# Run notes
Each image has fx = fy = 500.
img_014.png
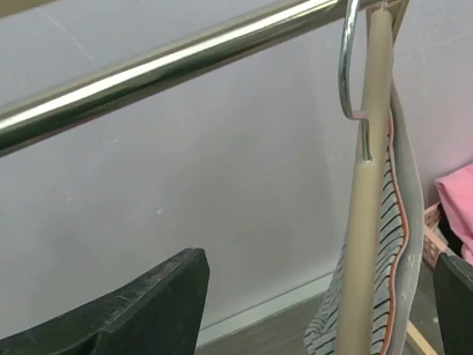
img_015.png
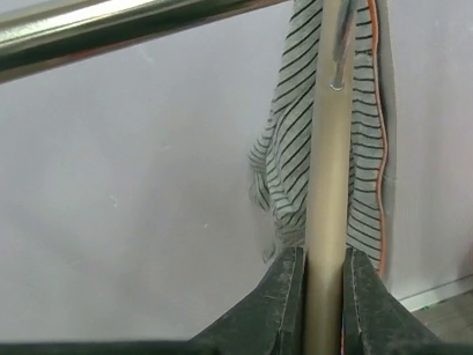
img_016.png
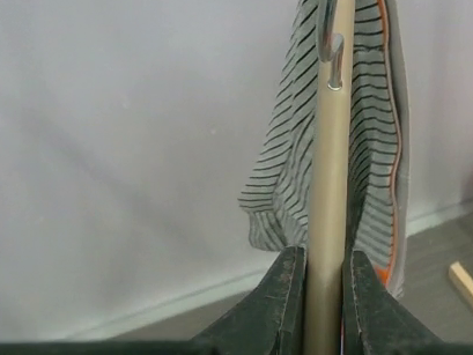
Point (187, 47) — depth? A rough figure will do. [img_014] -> 13 centimeters
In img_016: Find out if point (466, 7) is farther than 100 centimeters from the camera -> no
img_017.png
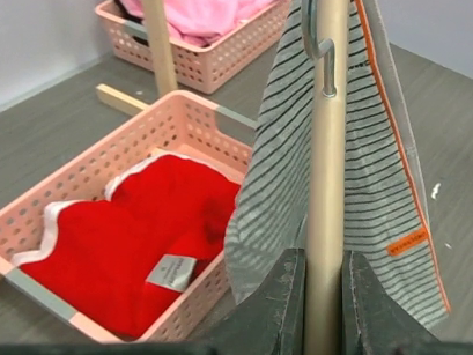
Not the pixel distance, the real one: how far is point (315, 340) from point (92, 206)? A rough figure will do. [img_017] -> 45 centimeters
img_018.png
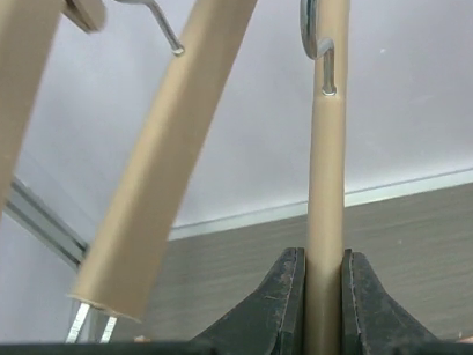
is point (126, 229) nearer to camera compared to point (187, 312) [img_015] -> yes
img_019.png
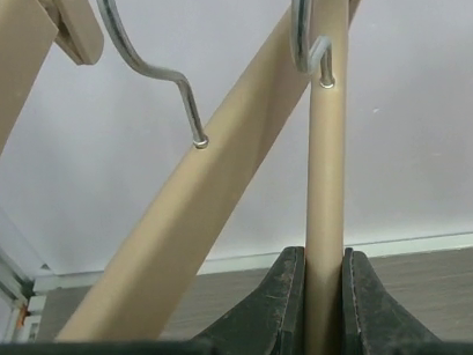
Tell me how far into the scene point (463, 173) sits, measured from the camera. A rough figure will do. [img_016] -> 64 centimeters
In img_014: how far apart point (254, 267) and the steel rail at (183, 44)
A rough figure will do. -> 55 centimeters
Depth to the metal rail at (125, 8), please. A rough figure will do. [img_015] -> 10 centimeters
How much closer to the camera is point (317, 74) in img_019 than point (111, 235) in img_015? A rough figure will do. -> 35 centimeters
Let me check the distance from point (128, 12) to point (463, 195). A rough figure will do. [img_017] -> 56 centimeters
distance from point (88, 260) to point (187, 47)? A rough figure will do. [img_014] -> 46 centimeters
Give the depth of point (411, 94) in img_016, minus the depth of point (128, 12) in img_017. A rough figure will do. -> -27 centimeters
